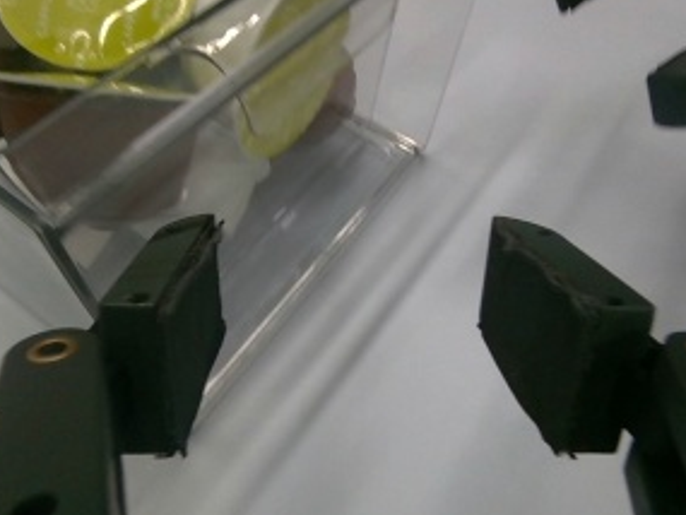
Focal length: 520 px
Question: What's the depth to pixel (675, 188)? [centimeters] A rough figure will do. Reply in plain English.
Answer: Looks like 24 cm.

Question: Estimate depth: pixel (239, 306). [centimeters] A rough figure will do. Reply in plain English.
Answer: Maybe 19 cm.

Question: Could you estimate how far pixel (489, 200) is from the camera? [centimeters] A rough figure will do. Reply in plain English.
Answer: It's 22 cm away.

Question: camera to pixel (509, 150) distance pls
[centimeters] A rough figure will do. Reply in plain English.
Answer: 24 cm.

Question: how far away is pixel (614, 61) from the camera in this shot
[centimeters] A rough figure will do. Reply in plain English.
Answer: Approximately 28 cm.

Question: Give me the depth of pixel (270, 456). [centimeters] A rough figure will do. Reply in plain English.
Answer: Its depth is about 16 cm.

Question: Camera-to-pixel (270, 328) range? [centimeters] A rough figure will do. Reply in plain English.
Answer: It's about 18 cm away.

